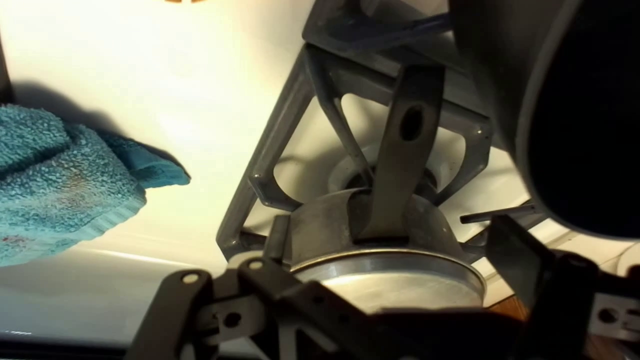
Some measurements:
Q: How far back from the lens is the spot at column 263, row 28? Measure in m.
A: It's about 0.189 m away.
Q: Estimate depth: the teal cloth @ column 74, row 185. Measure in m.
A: Somewhere near 0.207 m.
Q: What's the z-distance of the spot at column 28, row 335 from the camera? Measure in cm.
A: The camera is 30.7 cm from the spot at column 28, row 335.
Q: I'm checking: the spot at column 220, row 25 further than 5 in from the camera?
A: Yes.
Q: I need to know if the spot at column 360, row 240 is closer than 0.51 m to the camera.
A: Yes.
